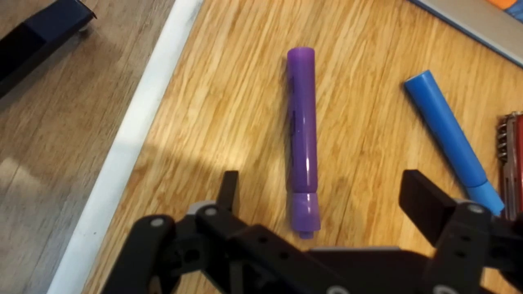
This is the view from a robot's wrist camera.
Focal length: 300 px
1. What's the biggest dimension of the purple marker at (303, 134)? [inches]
4.8
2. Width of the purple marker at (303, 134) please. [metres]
0.016
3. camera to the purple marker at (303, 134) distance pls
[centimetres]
18.8
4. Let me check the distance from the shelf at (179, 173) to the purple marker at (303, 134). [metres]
0.080
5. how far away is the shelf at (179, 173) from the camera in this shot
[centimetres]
18.3
